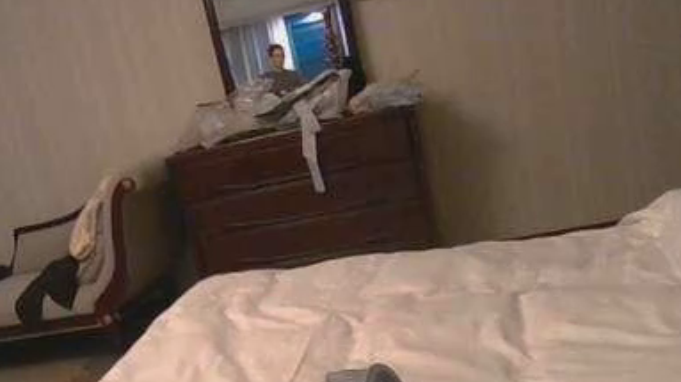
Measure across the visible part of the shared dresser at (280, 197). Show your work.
True span ≈ 115.0 cm
Edge pixels: (184, 213), (424, 175)
Apparent span = √((424 − 184)² + (213 − 175)²) = 243 px
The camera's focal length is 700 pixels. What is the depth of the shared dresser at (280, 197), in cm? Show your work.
Depth = focal length × true span / apparent span = 700 × 115.0 / 243 = 331.3 cm
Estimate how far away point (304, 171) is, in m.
3.171
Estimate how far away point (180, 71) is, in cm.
364.4
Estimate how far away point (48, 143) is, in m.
3.882
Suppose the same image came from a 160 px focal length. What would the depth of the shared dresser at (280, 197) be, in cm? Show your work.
Depth = focal length × true span / apparent span = 160 × 115.0 / 243 = 75.7 cm
